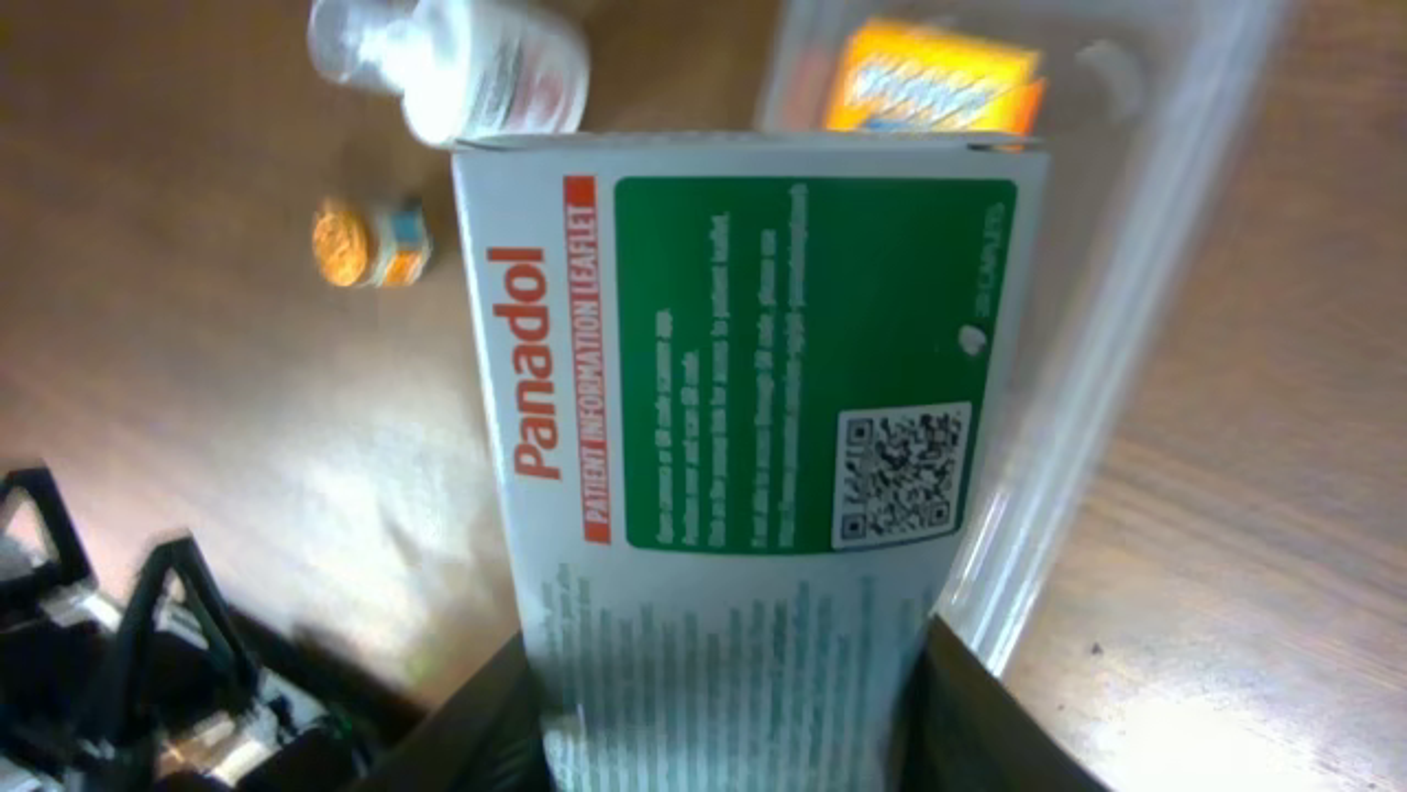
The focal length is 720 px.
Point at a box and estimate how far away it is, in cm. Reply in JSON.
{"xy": [750, 289], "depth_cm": 5.9}
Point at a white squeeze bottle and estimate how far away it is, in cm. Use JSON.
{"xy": [480, 58], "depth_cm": 29.9}
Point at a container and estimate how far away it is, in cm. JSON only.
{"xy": [1155, 62], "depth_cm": 27.9}
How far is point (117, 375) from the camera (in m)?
0.56
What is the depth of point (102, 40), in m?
0.50
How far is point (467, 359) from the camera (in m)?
0.43
